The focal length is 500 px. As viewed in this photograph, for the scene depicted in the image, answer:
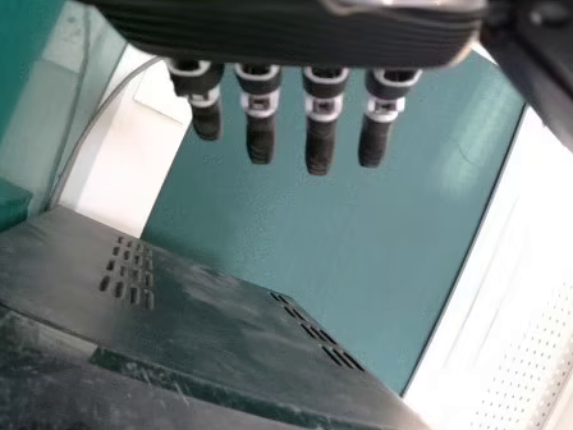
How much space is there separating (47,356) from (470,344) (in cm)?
84.8

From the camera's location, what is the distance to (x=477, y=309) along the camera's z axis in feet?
2.836

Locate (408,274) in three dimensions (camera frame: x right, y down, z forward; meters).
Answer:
(0.206, 0.102, 0.825)

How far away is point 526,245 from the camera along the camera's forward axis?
892 millimetres

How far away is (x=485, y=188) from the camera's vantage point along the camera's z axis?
86.7 centimetres

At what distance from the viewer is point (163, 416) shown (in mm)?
155

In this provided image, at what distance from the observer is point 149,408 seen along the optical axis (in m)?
0.156

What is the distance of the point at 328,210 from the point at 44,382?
0.641 m

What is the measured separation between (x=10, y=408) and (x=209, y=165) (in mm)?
582

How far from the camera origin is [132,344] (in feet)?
0.627

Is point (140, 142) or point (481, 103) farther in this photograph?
point (481, 103)

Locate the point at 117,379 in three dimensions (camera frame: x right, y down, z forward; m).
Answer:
(-0.058, 0.058, 0.161)

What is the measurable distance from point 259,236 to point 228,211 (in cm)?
5.9

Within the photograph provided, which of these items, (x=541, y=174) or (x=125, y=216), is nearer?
(x=125, y=216)

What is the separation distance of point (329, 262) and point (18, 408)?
0.662 meters

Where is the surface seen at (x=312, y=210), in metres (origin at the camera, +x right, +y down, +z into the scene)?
(0.040, -0.007, 0.755)

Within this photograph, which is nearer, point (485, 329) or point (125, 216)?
point (125, 216)

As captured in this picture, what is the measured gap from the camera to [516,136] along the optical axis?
0.876 metres

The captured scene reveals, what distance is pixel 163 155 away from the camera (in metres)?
0.620

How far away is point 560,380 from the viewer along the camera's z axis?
957 millimetres

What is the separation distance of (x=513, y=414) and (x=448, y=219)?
455mm
